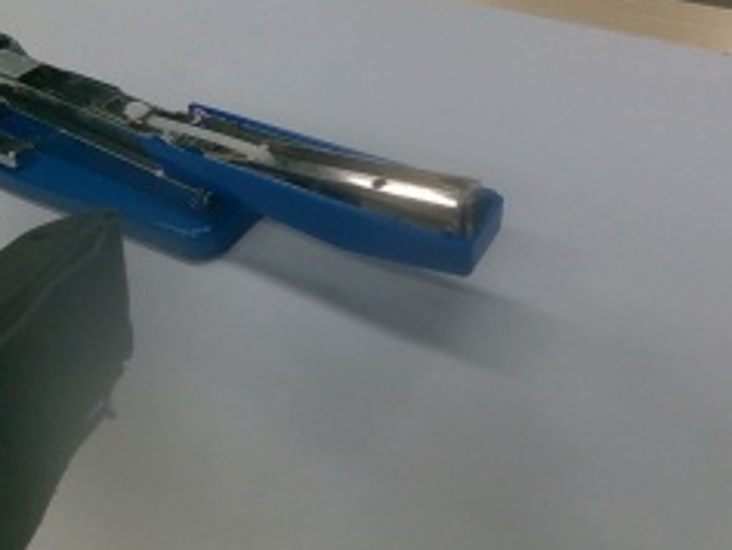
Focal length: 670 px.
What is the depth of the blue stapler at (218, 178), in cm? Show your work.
Real size ≈ 4.6 cm
Edges: (194, 257), (237, 119)
Size in the image = √((237 - 194)² + (257 - 119)²) = 145 px
Depth = focal length × real size / size in the image = 670 × 4.6 / 145 = 21.3 cm
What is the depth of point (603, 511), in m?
0.15
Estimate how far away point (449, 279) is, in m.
0.20
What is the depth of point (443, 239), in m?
0.17
